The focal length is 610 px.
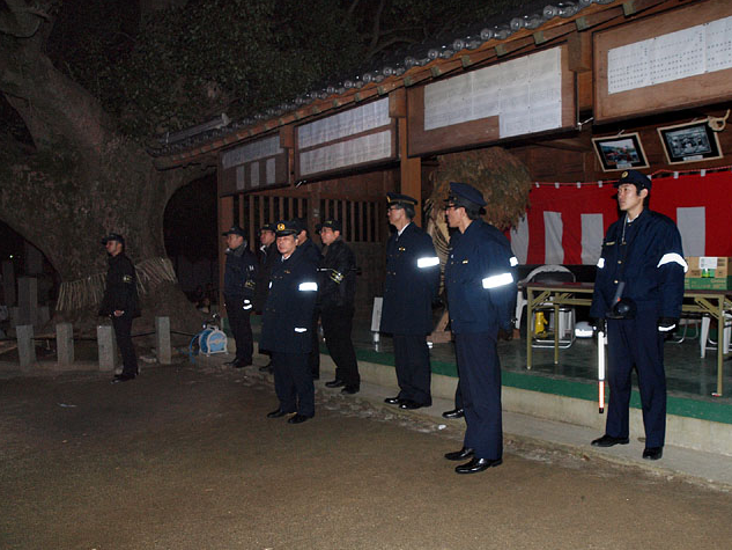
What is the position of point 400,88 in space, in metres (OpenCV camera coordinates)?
(0.43, -2.27, 7.33)

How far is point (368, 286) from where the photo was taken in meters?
11.7

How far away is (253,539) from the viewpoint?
3451 mm

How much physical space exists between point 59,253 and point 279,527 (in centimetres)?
1032

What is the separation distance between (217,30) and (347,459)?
9.25m

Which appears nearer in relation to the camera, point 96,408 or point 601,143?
point 96,408

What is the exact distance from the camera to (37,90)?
11401 millimetres

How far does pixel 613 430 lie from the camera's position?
459 cm

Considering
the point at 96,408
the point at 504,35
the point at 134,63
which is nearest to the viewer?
the point at 504,35

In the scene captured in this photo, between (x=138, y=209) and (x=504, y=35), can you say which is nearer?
(x=504, y=35)

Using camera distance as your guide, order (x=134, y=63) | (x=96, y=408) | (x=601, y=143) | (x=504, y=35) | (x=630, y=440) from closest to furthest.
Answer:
(x=630, y=440) < (x=504, y=35) < (x=96, y=408) < (x=601, y=143) < (x=134, y=63)

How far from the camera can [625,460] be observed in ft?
14.2

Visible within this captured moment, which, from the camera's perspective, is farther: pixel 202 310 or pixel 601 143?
pixel 202 310

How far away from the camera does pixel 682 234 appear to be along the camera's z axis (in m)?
8.11

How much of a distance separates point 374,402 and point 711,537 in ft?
12.3

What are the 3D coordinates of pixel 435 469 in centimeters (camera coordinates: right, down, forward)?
(52, 143, 447)

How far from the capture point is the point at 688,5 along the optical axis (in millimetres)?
4650

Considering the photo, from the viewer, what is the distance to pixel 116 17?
15.2 metres

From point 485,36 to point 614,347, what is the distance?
125 inches

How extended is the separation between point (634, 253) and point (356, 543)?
9.19ft

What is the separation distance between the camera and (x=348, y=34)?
555 inches

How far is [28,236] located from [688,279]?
1195cm

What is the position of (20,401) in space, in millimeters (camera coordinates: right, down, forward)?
(-4115, 1502, 7455)
